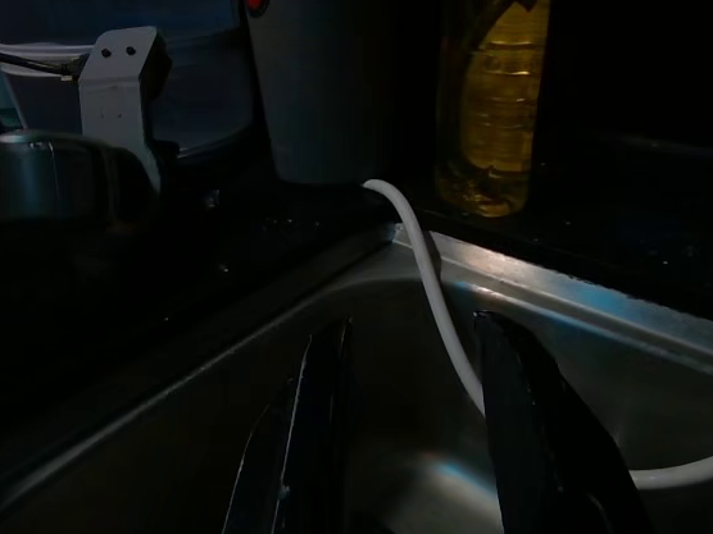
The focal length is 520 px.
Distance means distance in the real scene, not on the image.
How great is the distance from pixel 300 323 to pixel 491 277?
0.138m

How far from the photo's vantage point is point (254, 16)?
39.2cm

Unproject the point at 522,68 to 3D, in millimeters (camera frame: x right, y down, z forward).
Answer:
(112, -134, 339)

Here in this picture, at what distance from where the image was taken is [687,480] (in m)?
0.289

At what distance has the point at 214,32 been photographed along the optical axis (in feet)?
1.594

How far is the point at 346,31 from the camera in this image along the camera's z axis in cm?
37.6

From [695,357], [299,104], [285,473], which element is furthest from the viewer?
[299,104]

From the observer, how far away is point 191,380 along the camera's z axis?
30.2 centimetres

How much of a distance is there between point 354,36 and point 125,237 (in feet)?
0.732

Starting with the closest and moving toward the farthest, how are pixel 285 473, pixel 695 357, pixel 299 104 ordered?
pixel 285 473, pixel 695 357, pixel 299 104

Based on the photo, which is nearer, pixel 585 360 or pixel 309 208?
pixel 585 360

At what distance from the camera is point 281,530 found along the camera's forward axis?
62mm

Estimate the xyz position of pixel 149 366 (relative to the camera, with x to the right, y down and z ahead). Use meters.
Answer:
(-0.114, 0.055, 0.290)

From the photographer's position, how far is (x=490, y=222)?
385 mm

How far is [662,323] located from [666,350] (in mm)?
16

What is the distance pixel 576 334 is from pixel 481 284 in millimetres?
72

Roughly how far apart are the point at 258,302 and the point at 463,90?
218 mm

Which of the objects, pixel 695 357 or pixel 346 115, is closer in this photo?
pixel 695 357

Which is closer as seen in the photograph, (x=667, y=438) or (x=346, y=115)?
(x=667, y=438)

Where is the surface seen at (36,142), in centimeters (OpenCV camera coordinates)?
(-16.1, -6.3, 26.3)

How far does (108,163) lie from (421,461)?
0.335 metres

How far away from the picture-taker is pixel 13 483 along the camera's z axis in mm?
241

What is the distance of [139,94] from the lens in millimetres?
325
